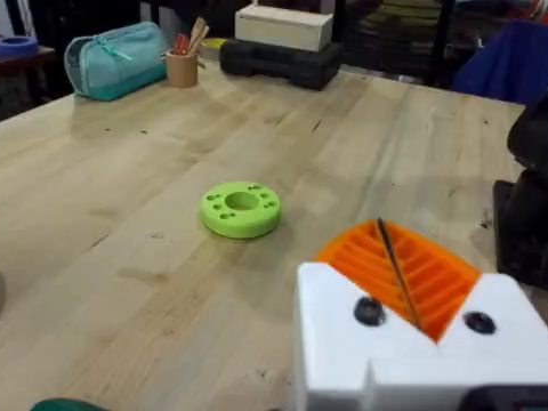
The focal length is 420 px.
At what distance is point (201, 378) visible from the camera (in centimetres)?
30.4

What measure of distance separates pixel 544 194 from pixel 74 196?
0.501 m

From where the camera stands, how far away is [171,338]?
0.330 meters

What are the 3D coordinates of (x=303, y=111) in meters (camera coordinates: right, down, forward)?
(0.052, -0.167, 0.743)

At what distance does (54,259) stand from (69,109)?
1.210 ft

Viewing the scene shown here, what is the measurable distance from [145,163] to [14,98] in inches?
93.45

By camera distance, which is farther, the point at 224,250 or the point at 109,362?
the point at 224,250

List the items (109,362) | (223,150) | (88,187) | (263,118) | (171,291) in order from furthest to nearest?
1. (263,118)
2. (223,150)
3. (88,187)
4. (171,291)
5. (109,362)

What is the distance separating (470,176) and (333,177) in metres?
0.194

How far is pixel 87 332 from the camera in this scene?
0.330 meters

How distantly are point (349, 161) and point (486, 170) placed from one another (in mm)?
195

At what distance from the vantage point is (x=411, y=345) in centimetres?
9.7

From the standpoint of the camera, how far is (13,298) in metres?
0.353

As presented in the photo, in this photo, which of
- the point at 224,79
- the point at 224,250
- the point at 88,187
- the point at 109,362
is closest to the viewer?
the point at 109,362

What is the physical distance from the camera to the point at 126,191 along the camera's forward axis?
0.498m

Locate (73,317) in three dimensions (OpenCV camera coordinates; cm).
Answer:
(-16.3, 9.2, 34.1)

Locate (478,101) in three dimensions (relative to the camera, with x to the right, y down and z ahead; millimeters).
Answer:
(406, -207, 828)

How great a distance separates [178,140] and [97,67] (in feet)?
0.692

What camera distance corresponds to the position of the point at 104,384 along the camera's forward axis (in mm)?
295

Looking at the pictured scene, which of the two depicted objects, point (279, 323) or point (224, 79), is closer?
point (279, 323)

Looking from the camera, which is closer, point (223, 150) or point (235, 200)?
point (235, 200)

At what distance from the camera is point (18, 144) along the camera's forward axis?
0.570 m

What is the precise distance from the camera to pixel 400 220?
48.1cm
